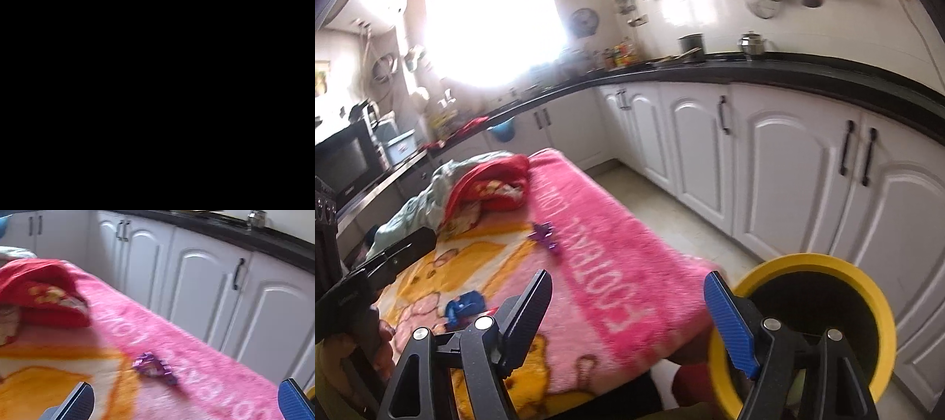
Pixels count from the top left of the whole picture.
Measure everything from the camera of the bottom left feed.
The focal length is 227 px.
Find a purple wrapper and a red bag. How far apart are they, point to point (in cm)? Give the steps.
Purple wrapper: pixel (154, 367), depth ≈ 32.1 cm
Red bag: pixel (37, 295), depth ≈ 31.7 cm
Offset across the image ≈ 22.8 cm
Depth offset = 32.1 − 31.7 = 0.4 cm
Straight-line distance = √(offset across the image² + depth offset²) = √(22.8² + 0.4²) = 22.8 cm
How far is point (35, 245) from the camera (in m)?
1.214
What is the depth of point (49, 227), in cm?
123.5
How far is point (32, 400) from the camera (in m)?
0.235
